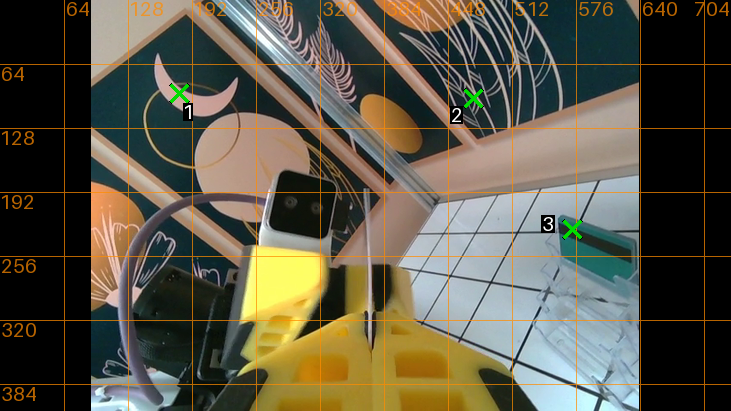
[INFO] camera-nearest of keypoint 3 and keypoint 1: keypoint 3
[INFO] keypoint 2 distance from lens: 0.589 metres
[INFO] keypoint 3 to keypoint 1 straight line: 0.767 metres
